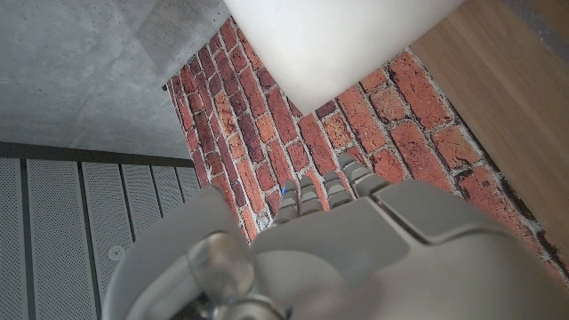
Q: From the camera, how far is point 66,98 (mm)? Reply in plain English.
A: Looks like 882 millimetres.
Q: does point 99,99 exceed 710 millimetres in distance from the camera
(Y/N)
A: Y.
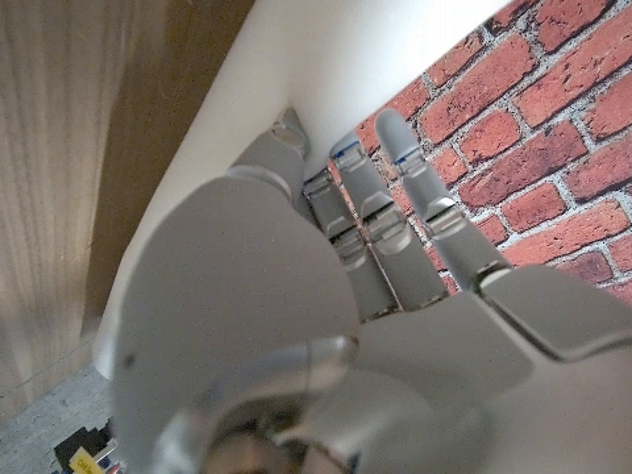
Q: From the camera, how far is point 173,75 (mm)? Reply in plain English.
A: Looks like 176 millimetres.
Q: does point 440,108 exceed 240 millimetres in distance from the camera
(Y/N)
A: Y.
